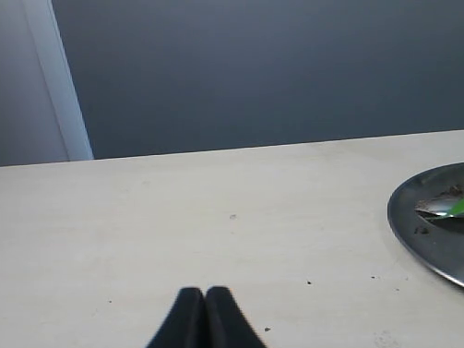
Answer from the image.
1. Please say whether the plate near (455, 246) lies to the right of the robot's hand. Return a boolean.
true
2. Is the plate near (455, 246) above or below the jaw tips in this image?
above
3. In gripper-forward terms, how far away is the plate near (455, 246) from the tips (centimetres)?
28.8
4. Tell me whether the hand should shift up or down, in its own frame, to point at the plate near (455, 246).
down
